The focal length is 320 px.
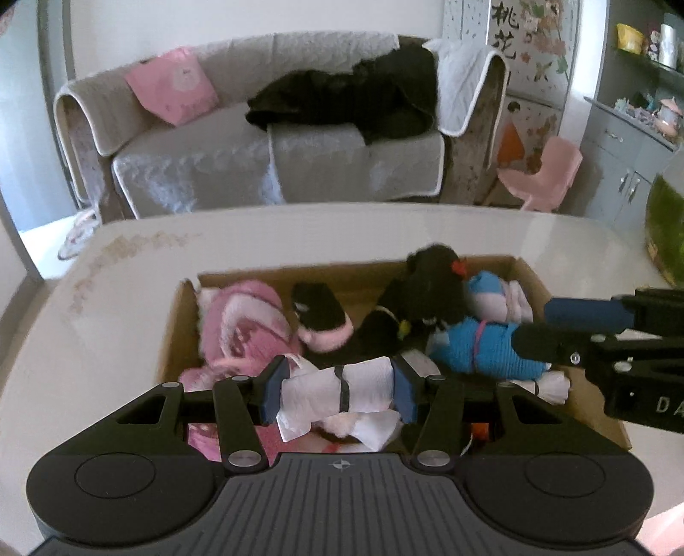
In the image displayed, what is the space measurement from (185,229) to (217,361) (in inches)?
11.25

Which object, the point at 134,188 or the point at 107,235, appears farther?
the point at 134,188

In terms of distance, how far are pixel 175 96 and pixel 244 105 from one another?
30.9 centimetres

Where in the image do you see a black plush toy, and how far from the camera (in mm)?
[423,295], 224 mm

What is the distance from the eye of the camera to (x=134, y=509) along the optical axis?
4.0cm

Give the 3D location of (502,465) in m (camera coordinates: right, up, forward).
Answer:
(0.032, -0.035, 0.052)

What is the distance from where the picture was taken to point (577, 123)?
3.257 ft

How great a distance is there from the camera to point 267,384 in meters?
0.111

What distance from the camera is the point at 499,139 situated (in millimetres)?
1161

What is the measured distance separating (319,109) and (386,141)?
0.807 ft

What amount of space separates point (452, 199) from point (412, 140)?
0.316 meters

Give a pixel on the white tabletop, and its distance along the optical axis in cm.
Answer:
(299, 231), 39.6 cm

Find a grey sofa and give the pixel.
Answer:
[265,154]

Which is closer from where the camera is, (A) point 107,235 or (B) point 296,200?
(A) point 107,235

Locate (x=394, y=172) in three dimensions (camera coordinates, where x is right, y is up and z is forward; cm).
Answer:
(17.8, 40.0, 101.4)

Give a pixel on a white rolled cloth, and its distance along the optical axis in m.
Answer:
(342, 385), 0.132 m

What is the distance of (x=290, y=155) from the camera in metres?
0.936

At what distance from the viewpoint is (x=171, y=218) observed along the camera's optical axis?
0.421m

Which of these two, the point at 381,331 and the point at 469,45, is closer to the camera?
the point at 381,331

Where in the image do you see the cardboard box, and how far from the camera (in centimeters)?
(531,277), 27.1 centimeters

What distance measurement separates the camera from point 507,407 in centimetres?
7.9

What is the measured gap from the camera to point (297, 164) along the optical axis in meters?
0.957
